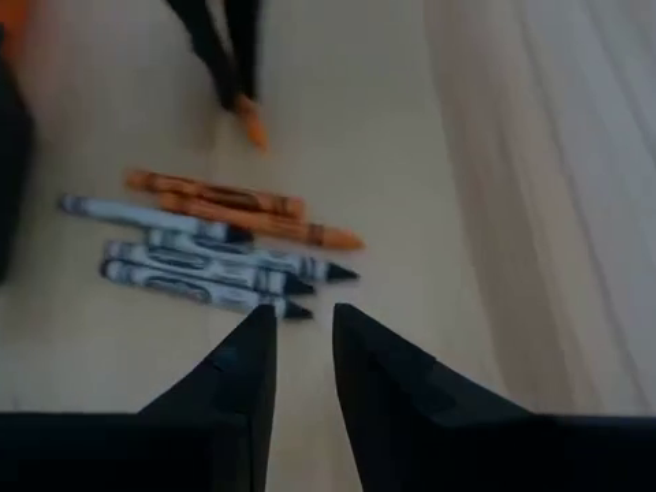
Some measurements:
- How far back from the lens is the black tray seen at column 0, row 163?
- 18cm
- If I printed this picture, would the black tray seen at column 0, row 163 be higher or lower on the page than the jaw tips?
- higher
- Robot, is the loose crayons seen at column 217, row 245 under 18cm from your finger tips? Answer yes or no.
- yes
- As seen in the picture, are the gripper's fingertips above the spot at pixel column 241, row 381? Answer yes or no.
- yes
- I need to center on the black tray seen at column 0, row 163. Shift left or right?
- left
